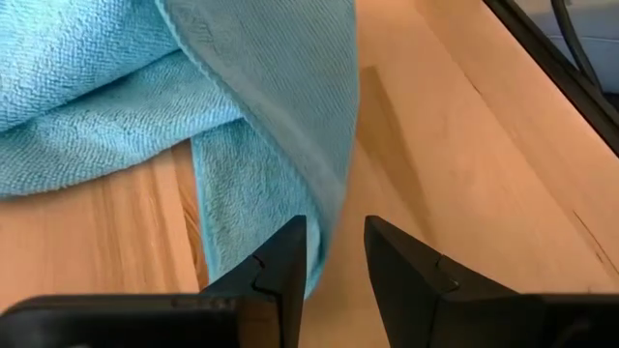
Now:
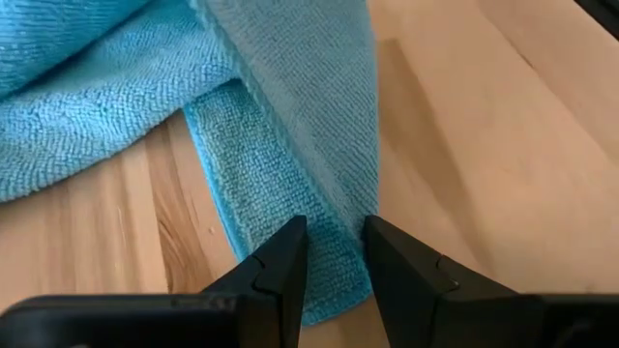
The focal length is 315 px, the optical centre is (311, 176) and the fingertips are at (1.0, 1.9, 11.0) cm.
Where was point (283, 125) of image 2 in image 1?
[284, 150]
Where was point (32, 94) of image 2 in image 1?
[74, 109]
